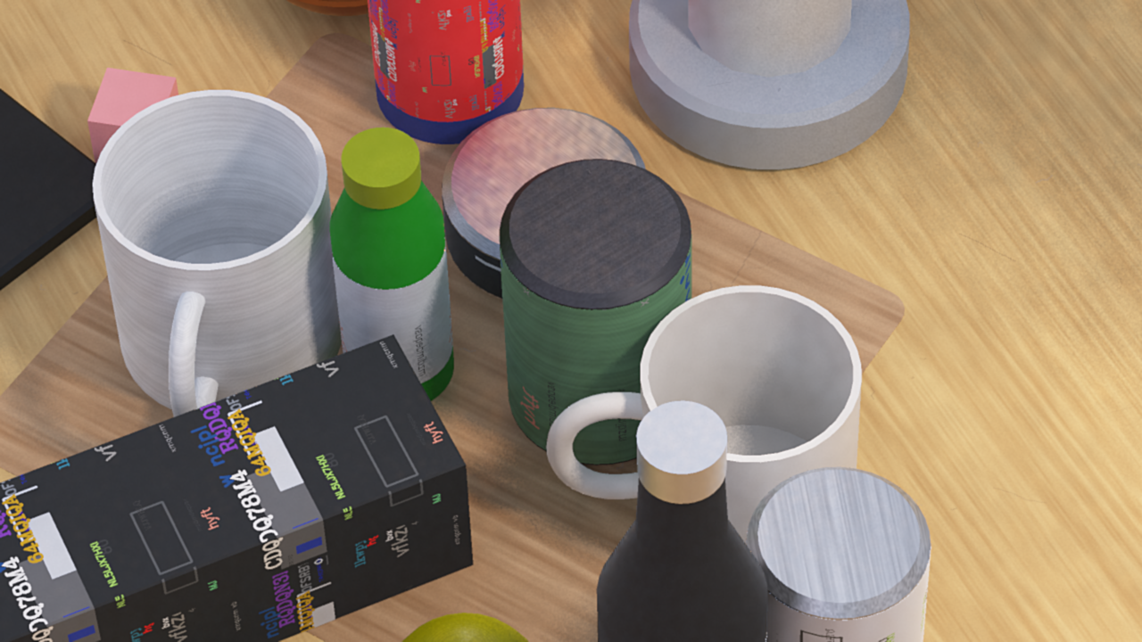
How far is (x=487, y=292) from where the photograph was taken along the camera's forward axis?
5.507 feet

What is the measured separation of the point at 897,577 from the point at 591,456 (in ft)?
0.681

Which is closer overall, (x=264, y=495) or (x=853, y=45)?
(x=264, y=495)

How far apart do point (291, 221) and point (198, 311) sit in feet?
0.358

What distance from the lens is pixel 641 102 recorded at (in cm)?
173.7

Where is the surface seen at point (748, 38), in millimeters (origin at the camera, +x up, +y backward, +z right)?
(117, -1691, 74)

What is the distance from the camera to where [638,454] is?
1.354 m

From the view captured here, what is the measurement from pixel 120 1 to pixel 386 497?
0.348m

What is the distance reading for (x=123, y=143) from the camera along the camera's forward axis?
63.63 inches

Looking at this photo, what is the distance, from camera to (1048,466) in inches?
63.96

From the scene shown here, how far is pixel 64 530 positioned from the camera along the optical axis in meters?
1.532

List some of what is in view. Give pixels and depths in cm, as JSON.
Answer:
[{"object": "mug", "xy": [212, 210], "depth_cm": 168.0}]

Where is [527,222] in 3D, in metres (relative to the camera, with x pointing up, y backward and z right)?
(0.038, -1.565, -0.017)

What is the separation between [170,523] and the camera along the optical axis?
1533 mm

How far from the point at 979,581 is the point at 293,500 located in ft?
0.891

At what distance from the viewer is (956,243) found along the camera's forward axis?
1.695 meters

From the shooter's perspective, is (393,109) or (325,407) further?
(393,109)

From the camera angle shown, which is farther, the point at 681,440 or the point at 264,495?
the point at 264,495
